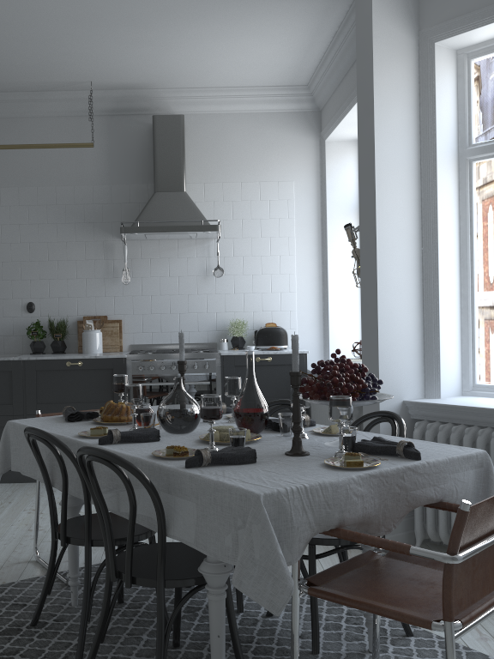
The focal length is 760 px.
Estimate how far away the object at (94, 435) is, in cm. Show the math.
Edge pixels: (77, 435), (108, 432)
True size ≈ 13.3 cm
Size in the image = √((108 − 77)² + (435 − 432)²) = 31 px
Depth = focal length × true size ÷ size in the image = 760 × 13.3 ÷ 31 = 326.1 cm
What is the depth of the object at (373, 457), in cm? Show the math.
Edge pixels: (361, 452), (388, 458)
True size ≈ 9.4 cm
Size in the image = √((388 − 361)² + (458 − 452)²) = 28 px
Depth = focal length × true size ÷ size in the image = 760 × 9.4 ÷ 28 = 255.1 cm
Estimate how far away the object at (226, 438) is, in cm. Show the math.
Edge pixels: (200, 438), (261, 438)
True size ≈ 24.5 cm
Size in the image = 261 − 200 = 61 px
Depth = focal length × true size ÷ size in the image = 760 × 24.5 ÷ 61 = 305.2 cm
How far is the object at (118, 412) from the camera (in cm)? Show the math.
Edge pixels: (99, 412), (132, 412)
True size ≈ 16.0 cm
Size in the image = 132 − 99 = 33 px
Depth = focal length × true size ÷ size in the image = 760 × 16.0 ÷ 33 = 368.5 cm
